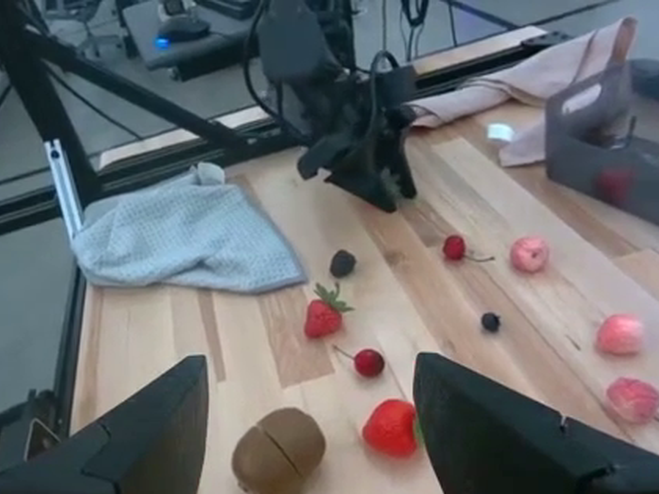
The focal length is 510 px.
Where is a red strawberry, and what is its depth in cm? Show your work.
Location: (327, 308)
Opposite edges: (328, 290), (328, 333)
Span in pixels = 333 - 290 = 43 px
Actual span ~ 3.7 cm
Distance from the camera = focal length * actual span / span in pixels = 510 * 3.7 / 43 = 43.9 cm
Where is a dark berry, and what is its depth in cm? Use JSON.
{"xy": [344, 261], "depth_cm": 49.6}
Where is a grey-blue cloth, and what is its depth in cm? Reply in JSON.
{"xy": [184, 234], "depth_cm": 59.7}
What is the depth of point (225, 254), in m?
0.54
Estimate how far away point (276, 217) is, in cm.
60.7
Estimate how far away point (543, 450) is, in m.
0.06
